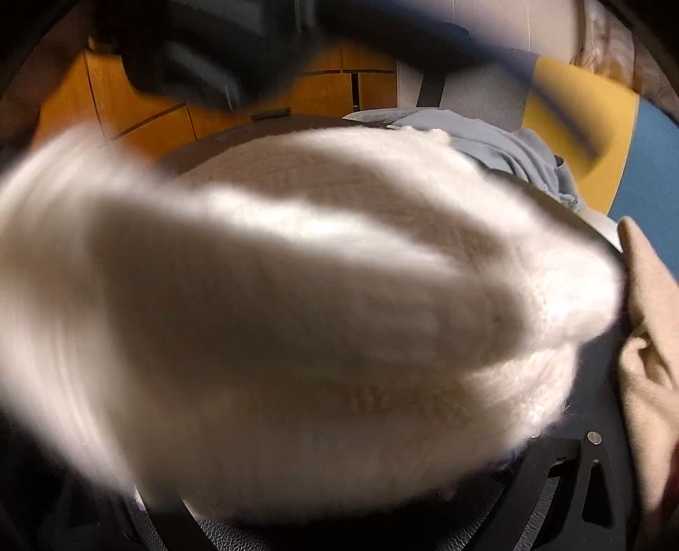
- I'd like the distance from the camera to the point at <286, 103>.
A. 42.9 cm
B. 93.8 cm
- B
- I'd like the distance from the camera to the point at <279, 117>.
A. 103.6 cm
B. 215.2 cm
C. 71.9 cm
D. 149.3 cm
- C
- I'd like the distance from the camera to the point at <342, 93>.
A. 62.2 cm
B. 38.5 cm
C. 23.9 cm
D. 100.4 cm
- D
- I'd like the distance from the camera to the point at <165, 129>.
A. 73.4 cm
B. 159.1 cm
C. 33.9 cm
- A
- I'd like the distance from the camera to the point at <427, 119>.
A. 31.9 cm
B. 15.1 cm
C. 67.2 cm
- C
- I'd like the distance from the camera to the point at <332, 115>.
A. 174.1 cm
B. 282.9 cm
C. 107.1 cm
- C
